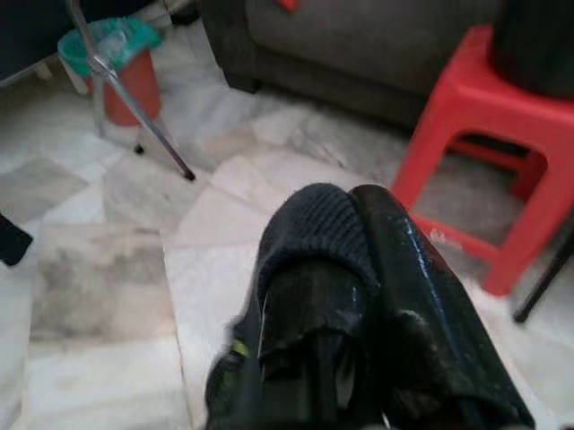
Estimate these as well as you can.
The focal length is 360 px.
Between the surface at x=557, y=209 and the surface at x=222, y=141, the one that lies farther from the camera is the surface at x=222, y=141.
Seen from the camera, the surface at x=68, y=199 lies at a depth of 1019 mm.
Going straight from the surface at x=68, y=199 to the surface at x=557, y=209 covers 1155 mm.
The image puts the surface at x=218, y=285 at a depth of 846 mm.
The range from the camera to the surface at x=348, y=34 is 904 mm.
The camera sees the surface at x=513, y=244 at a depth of 704 mm.
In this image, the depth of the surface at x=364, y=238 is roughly 67 mm.
